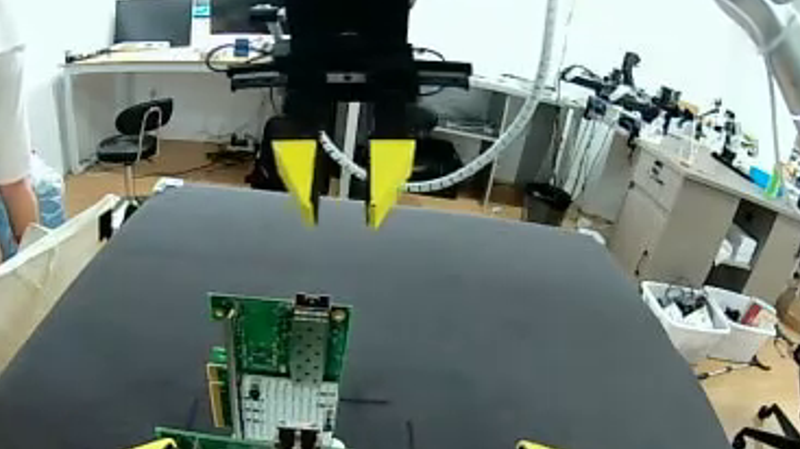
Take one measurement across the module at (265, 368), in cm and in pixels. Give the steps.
Actual span: about 6.7 cm
Edges: (208, 368), (343, 368)
Span in the image = 343 - 208 = 135 px
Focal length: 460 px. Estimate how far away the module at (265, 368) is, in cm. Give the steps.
Depth = focal length * actual span / span in the image = 460 * 6.7 / 135 = 22.8 cm
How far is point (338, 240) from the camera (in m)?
0.560
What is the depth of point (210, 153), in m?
2.906
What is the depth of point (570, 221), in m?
2.384
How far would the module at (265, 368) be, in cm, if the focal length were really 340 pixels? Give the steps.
Depth = focal length * actual span / span in the image = 340 * 6.7 / 135 = 16.9 cm
